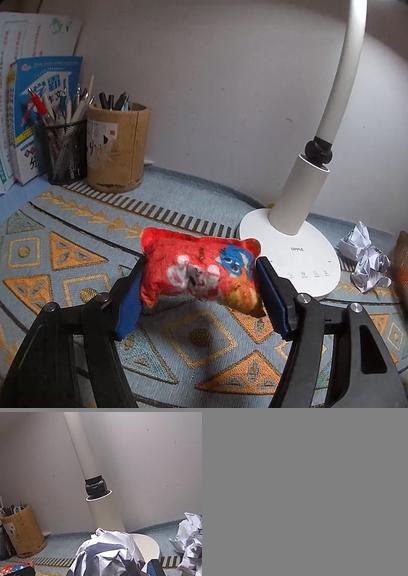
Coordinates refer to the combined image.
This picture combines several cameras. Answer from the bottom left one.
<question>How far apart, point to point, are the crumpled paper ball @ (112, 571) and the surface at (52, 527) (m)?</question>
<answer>0.430</answer>
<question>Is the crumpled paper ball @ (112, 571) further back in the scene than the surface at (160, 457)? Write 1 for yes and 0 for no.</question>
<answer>0</answer>
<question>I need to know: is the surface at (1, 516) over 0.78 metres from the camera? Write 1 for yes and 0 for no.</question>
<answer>0</answer>
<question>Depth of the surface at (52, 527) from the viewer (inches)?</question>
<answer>19.4</answer>
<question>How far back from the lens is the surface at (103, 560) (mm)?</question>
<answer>91</answer>
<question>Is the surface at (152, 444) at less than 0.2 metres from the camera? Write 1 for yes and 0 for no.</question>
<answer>0</answer>
